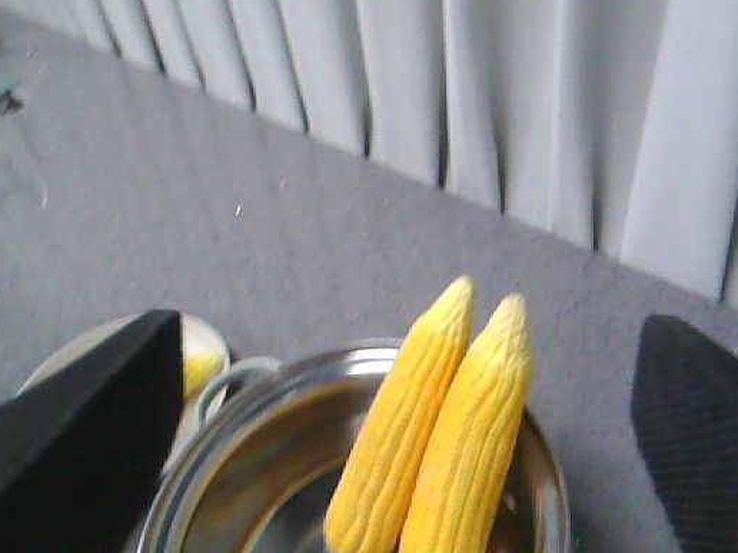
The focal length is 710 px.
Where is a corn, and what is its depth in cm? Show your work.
Location: (369, 502)
Edge pixels: (373, 404), (431, 427)
Size in the image = sqrt((431 - 373)^2 + (427 - 404)^2) = 62 px
Physical size ≈ 4.1 cm
Distance from the camera = focal length * physical size / size in the image = 710 * 4.1 / 62 = 47.0 cm
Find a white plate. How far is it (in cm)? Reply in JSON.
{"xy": [198, 335], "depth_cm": 67.5}
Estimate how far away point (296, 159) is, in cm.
94.8
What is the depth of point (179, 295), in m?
0.76
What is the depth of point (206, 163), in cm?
96.9
